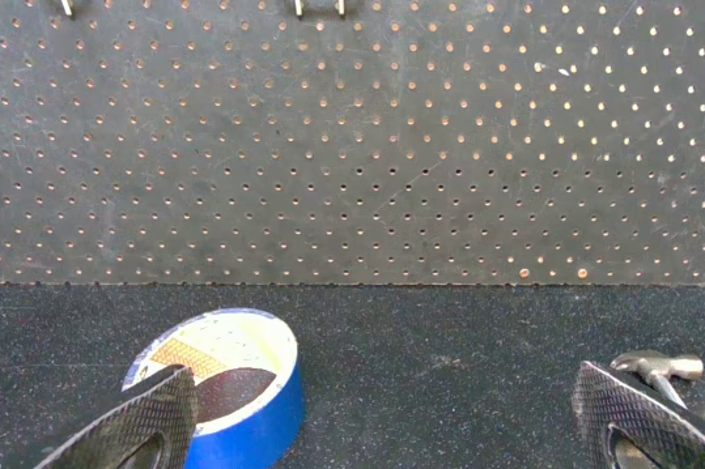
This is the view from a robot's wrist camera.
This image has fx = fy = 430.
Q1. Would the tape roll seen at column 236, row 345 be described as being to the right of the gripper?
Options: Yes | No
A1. No

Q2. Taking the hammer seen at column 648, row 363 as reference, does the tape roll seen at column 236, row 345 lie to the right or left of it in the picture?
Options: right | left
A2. left

